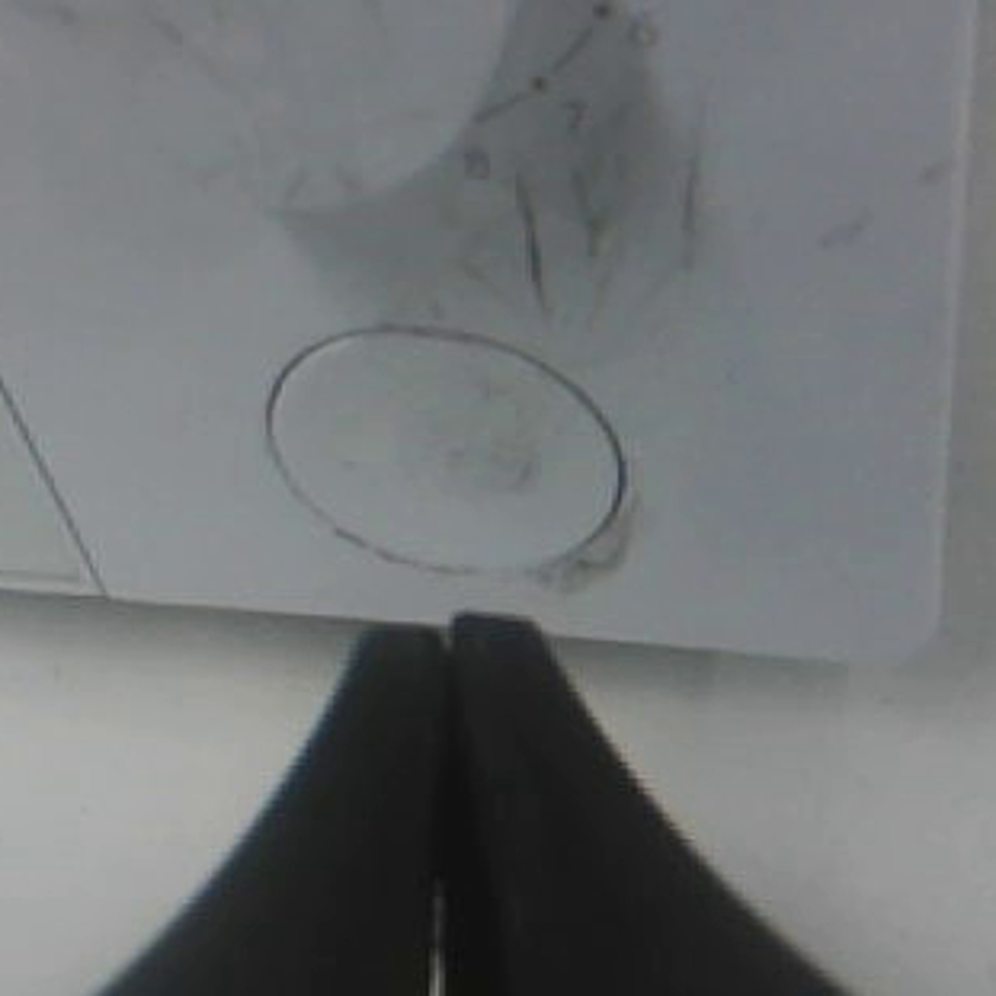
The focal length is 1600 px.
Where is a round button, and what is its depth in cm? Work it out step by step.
Position in the image: (446, 456)
Edges: (268, 422), (628, 482)
Apparent size = sqrt((628 - 268)^2 + (482 - 422)^2) = 365 px
Real size ≈ 3.7 cm
Depth = focal length * real size / apparent size = 1600 * 3.7 / 365 = 16.2 cm
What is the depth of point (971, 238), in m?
0.24
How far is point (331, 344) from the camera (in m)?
0.15
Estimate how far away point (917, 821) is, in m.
0.17
